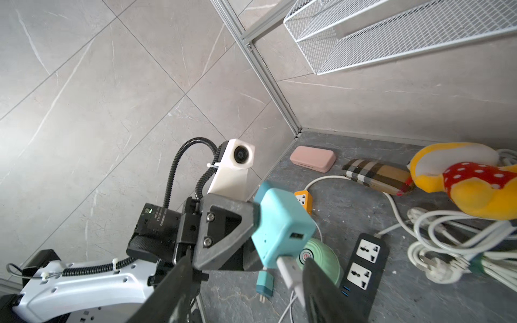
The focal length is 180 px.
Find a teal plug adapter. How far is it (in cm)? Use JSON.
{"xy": [282, 226], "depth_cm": 11.1}
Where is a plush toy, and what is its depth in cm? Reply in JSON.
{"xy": [461, 178], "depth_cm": 27.8}
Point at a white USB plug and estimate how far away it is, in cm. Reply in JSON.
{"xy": [289, 269], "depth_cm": 11.0}
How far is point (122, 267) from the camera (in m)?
0.27
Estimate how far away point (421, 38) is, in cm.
25.6
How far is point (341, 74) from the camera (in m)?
0.51
